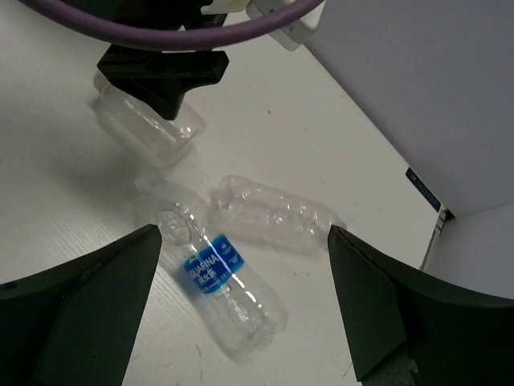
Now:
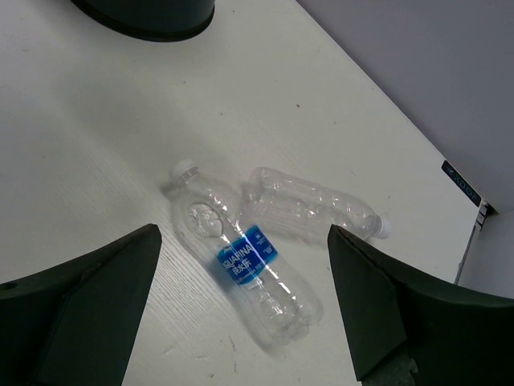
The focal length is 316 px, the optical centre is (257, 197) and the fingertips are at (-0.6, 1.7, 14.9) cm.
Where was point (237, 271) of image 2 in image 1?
[202, 281]
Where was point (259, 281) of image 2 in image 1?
[226, 288]
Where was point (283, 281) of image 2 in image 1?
[249, 290]
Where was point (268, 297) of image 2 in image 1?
[234, 306]
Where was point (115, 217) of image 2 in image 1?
[77, 224]
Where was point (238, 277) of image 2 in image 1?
[204, 286]
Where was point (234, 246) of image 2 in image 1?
[200, 255]
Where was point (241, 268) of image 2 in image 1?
[206, 278]
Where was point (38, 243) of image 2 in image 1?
out of view
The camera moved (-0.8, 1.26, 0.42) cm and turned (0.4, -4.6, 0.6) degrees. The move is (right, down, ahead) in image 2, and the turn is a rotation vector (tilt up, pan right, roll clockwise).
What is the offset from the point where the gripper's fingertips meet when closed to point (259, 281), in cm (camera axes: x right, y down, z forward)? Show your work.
Match in image 1: (226, 288)
Lens distortion: small
With the camera's turn undone = (226, 288) rotated by (-0.4, 4.6, -0.6) degrees = (252, 290)
Disparity in y = 290 - 281 = 9 px, too small to triangulate
Estimated depth ≈ 32.3 cm
Right of the camera = (x - centre x) · depth / focal length = (259 - 257) · 32.3 / 316 = 0.2 cm
Down from the camera = (y - centre y) · depth / focal length = (281 - 197) · 32.3 / 316 = 8.6 cm
From the fingertips = (right, down, depth) - fingertips = (0.2, 8.6, 32.3) - (-0.6, 1.7, 14.9) = (0.8, 6.9, 17.4) cm
Between the fingers? no
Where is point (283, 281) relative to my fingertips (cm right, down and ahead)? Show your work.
Match in image 1: (249, 290)
Lens distortion: small
With the camera's turn undone = (249, 290) rotated by (-0.4, 4.6, -0.6) degrees = (275, 292)
Disparity in y = 292 - 281 = 11 px
Pixels from centre = 292 - 197 = 95 px
Depth = (focal length · move down - pixels from centre · move ahead) / disparity = (316 · 1.26 - 95 · 0.42) / 11 = (398.16 - 39.9) / 11 = 358.26 / 11 = 32.6 cm
Right of the camera = (x - centre x) · depth / focal length = (283 - 257) · 32.6 / 316 = 2.7 cm
Down from the camera = (y - centre y) · depth / focal length = (281 - 197) · 32.6 / 316 = 8.7 cm
From the fingertips = (right, down, depth) - fingertips = (2.7, 8.7, 32.6) - (-0.6, 1.7, 14.9) = (3.3, 7.0, 17.7) cm
Between the fingers? no
